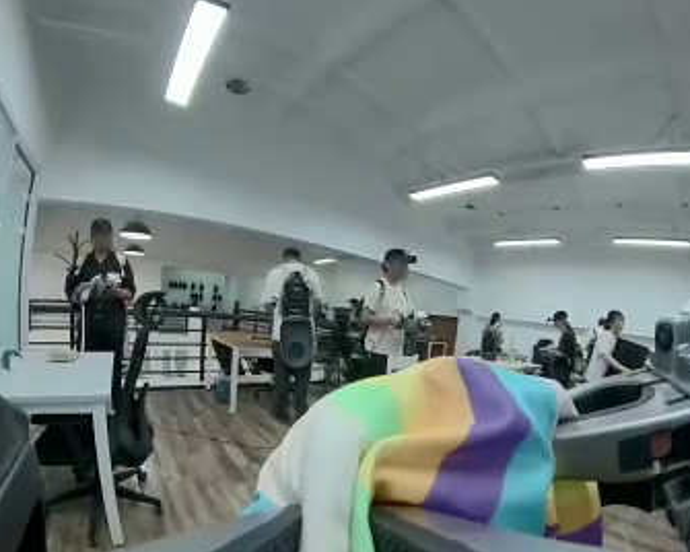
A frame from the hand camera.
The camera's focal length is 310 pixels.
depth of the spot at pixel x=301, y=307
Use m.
2.79
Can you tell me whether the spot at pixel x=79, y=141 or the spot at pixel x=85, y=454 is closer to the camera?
spot at pixel x=85, y=454
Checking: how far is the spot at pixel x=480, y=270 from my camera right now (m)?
6.25
